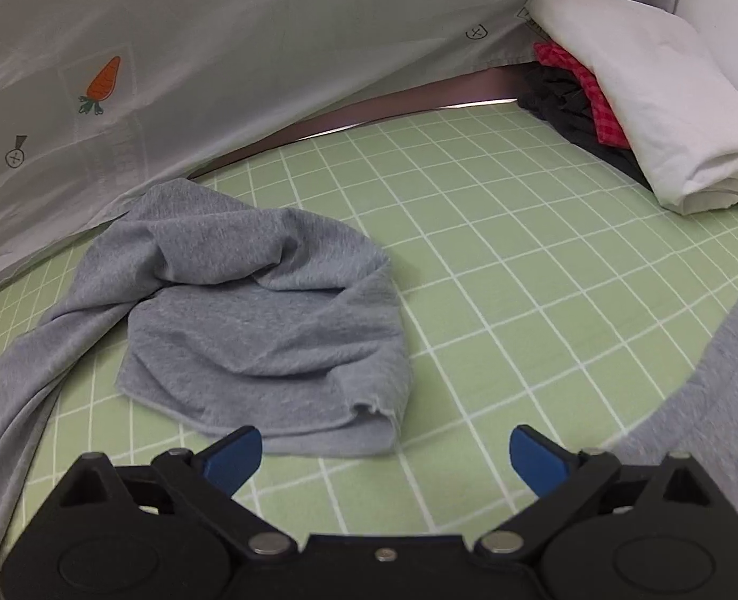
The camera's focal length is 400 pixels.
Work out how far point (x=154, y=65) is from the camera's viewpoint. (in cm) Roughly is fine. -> About 30 cm.
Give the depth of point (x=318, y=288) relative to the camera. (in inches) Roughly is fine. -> Depth: 10 in.
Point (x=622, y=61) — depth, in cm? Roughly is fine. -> I'd say 29 cm.
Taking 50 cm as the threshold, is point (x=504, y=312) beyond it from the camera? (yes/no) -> No
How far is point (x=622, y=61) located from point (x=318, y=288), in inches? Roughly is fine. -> They're about 15 in apart.
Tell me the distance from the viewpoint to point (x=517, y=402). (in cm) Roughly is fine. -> Depth: 19 cm.
